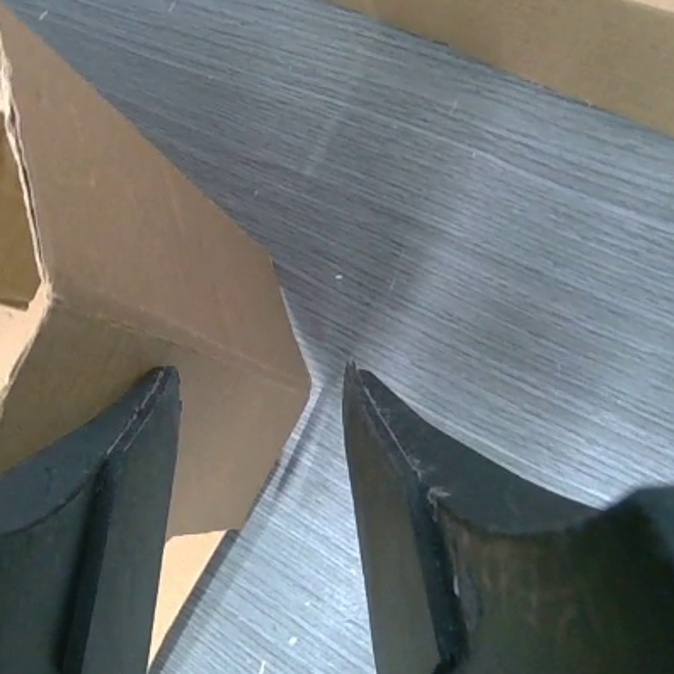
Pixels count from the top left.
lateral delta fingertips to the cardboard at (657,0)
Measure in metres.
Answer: Right: 0.108 metres.
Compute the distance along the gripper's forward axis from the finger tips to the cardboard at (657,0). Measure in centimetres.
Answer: 9.4 centimetres.
